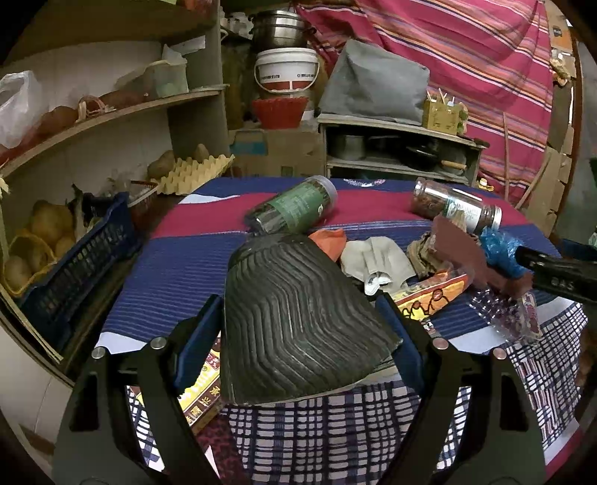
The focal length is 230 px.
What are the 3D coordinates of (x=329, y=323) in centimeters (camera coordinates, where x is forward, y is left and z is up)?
(7.9, -1.1, -3.1)

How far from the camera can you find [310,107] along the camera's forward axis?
98.7 cm

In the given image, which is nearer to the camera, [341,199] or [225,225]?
[225,225]

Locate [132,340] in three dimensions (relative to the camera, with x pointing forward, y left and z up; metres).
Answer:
(0.161, 0.158, -0.099)

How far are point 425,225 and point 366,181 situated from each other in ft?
0.460

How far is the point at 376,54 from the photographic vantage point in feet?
2.334

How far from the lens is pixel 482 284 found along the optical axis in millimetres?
179

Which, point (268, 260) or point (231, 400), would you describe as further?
point (268, 260)

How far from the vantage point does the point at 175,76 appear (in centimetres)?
47.9

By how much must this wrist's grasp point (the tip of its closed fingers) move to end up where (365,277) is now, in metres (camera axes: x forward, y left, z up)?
(0.054, -0.056, 0.002)

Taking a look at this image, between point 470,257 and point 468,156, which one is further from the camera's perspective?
point 468,156

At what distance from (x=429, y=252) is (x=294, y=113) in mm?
796

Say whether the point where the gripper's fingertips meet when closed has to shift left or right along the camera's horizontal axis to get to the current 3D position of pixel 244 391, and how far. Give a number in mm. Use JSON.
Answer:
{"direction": "left", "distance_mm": 19}

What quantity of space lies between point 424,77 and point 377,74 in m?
0.209

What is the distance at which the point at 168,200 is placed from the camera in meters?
0.587

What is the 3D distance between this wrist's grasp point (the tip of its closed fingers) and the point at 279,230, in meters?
0.123

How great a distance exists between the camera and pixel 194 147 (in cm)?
79.4

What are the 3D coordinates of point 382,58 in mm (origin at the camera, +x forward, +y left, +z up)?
(707, -356, 757)

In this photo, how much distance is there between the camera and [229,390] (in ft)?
0.223

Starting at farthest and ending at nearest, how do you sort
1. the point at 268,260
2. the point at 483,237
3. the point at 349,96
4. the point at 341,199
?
the point at 349,96 > the point at 341,199 > the point at 483,237 > the point at 268,260

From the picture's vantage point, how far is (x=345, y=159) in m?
0.982

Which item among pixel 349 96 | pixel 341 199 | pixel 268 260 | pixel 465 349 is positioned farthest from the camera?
pixel 349 96

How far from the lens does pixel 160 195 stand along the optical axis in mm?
616

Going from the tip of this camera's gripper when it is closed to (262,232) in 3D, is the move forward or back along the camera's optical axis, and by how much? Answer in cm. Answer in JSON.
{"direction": "forward", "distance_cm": 10.7}

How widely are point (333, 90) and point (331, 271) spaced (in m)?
1.072

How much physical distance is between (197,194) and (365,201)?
27.8cm

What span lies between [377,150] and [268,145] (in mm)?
544
